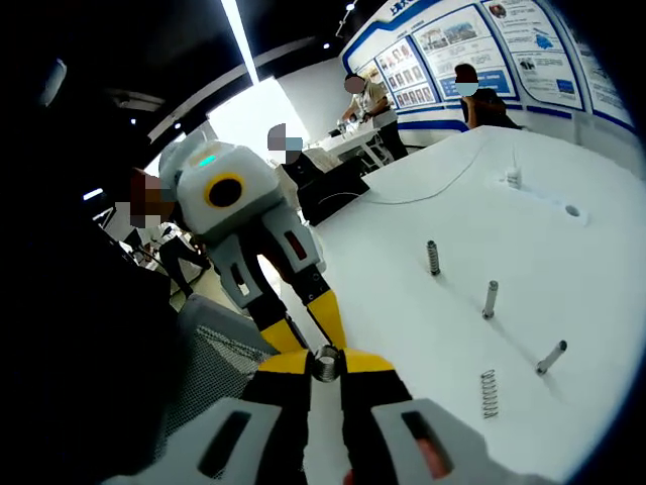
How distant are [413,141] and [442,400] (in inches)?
150.62

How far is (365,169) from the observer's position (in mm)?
2268

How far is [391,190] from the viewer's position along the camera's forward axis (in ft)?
1.910

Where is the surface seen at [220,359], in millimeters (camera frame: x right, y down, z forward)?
(-148, 151, 241)

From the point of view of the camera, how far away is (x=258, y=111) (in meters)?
3.524

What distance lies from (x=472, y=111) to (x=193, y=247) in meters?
4.178

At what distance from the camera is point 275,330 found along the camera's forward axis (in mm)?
133

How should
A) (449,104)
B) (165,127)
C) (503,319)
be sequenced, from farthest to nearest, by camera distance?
(165,127) → (449,104) → (503,319)

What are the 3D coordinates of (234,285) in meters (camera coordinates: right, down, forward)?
(-0.068, 0.026, 0.146)

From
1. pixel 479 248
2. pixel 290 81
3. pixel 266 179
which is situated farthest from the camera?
pixel 290 81

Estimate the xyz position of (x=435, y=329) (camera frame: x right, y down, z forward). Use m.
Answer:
(0.133, 0.097, 0.223)

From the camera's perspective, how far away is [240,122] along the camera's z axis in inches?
139.08

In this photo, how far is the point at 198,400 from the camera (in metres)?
0.175

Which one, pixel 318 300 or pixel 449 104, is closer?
pixel 318 300

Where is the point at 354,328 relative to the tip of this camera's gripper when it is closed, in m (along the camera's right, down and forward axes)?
(0.035, 0.049, 0.158)

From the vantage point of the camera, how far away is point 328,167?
115.9cm

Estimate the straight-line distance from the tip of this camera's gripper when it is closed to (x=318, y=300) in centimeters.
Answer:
3.3

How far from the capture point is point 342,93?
3705mm

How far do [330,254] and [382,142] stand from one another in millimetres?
2239

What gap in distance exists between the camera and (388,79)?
2.564 m

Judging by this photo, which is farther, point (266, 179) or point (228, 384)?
point (228, 384)

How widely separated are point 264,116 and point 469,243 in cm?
454.2

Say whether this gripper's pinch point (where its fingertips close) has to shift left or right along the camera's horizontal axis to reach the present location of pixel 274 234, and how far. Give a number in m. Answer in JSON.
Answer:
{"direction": "left", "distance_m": 0.044}

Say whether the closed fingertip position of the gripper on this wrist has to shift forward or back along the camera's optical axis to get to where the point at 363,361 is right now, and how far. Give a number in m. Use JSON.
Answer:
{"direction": "back", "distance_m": 0.038}

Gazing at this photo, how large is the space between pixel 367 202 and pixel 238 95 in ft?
14.741

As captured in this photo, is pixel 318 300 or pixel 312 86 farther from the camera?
pixel 312 86

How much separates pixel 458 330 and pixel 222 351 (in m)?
0.314
